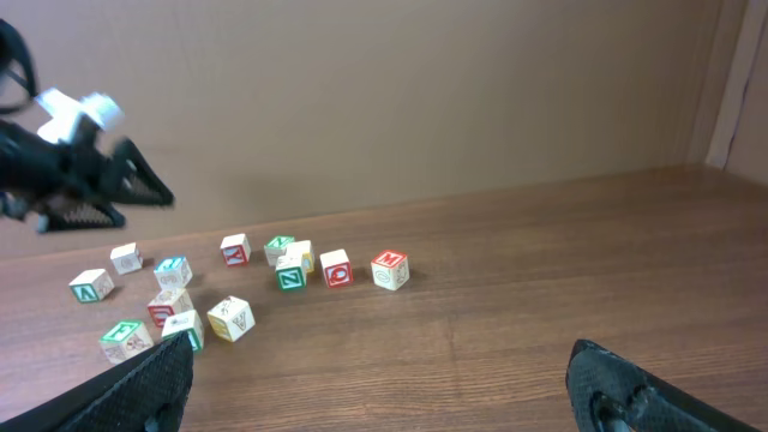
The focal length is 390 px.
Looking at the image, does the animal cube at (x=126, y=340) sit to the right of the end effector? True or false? false
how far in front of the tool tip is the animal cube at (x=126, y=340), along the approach 21.1 centimetres
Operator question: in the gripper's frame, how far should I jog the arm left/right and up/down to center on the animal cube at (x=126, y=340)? 24.4 centimetres left, 19.0 centimetres down
